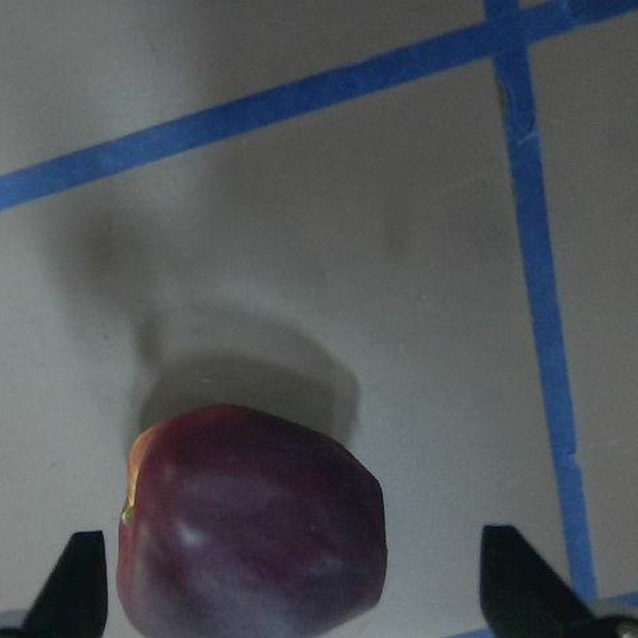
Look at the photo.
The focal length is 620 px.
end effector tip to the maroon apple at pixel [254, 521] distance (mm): 11
